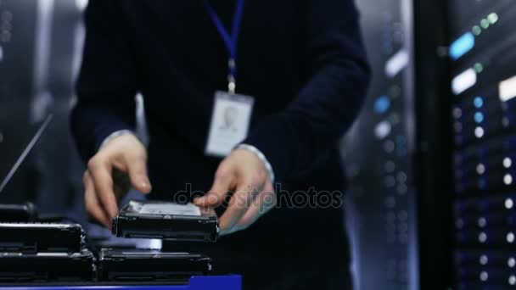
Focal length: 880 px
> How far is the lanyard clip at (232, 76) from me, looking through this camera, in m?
It's roughly 1.24 meters from the lens.
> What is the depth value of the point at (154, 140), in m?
1.27 meters.
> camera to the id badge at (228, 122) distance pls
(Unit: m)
Approximately 1.21 meters.
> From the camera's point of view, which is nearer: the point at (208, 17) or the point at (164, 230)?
the point at (164, 230)
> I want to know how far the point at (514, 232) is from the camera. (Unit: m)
Around 1.29 meters.
